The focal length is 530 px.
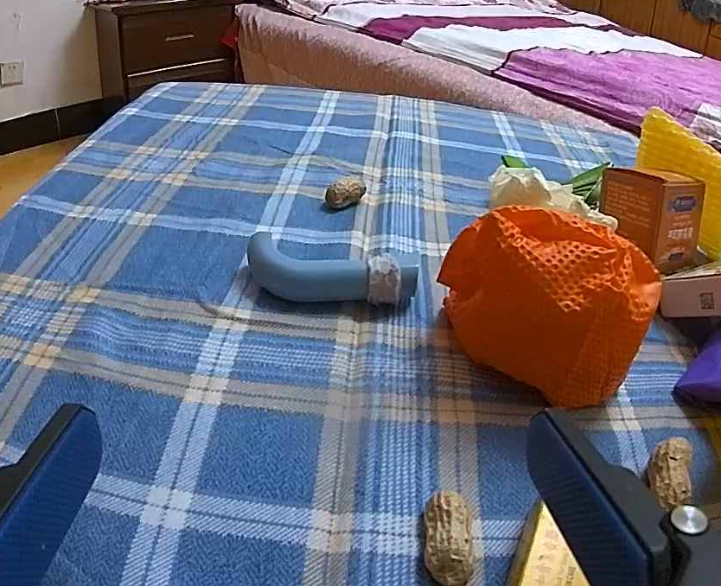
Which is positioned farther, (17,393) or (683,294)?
(683,294)

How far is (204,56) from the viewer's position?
1.578m

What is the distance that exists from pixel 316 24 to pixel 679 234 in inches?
54.79

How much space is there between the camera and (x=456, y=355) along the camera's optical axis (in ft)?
0.657

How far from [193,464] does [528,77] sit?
1027 mm

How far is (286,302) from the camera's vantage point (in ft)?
0.710

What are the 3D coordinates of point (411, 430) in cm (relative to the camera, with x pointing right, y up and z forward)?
(1.7, -4.5, 17.0)

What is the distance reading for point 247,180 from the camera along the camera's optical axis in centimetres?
30.3

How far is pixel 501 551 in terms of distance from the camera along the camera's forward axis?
0.137 m

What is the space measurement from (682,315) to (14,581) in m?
0.265

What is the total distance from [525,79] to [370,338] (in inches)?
37.00

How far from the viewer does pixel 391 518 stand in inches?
5.66

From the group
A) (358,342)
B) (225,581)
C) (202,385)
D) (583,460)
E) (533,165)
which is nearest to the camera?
(583,460)

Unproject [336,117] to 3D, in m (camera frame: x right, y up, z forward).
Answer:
(-0.018, 0.140, 0.408)

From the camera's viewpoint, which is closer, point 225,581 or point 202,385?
point 225,581

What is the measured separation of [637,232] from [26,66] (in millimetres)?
1954

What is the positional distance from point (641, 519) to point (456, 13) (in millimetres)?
1801

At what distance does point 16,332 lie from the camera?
0.181 meters

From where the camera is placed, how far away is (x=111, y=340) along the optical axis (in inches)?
7.35

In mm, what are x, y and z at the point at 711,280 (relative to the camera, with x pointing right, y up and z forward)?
(160, 3, 204)

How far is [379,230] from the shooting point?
0.269 meters

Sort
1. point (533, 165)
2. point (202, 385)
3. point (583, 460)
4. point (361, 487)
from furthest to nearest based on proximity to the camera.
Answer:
1. point (533, 165)
2. point (202, 385)
3. point (361, 487)
4. point (583, 460)

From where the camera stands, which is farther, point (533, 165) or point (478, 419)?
point (533, 165)
